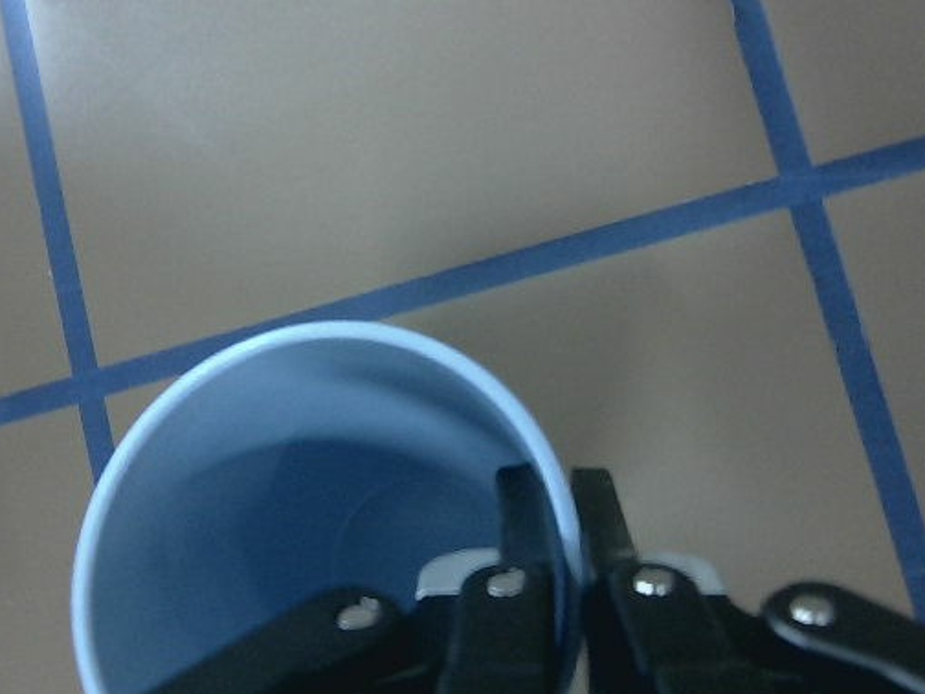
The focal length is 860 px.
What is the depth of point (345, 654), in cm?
10.3
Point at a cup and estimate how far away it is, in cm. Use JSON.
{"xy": [323, 456], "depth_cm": 19.9}
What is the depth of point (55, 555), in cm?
28.8
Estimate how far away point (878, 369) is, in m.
0.249
